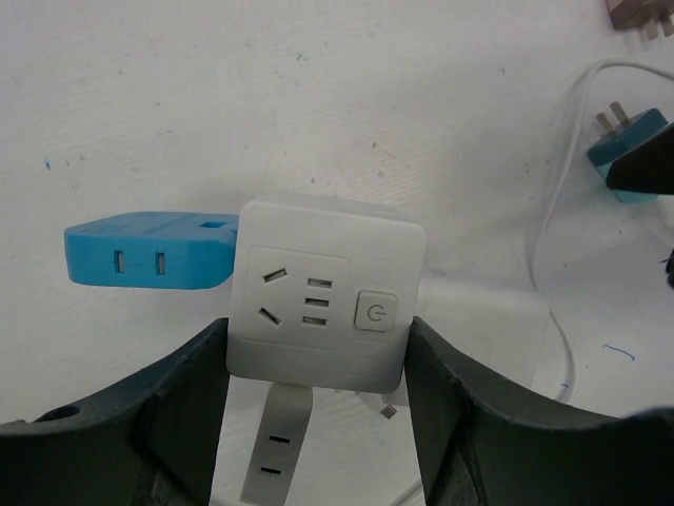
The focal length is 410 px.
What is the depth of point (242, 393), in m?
0.23
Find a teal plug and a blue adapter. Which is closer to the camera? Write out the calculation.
Teal plug: at (619, 141), depth: about 24.7 cm
Blue adapter: at (149, 252), depth: about 12.4 cm
Depths: 12.4 < 24.7
Closer to the camera: blue adapter
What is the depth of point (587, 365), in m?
0.26
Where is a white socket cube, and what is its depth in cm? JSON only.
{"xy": [328, 286], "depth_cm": 12.6}
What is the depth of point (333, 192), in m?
0.25
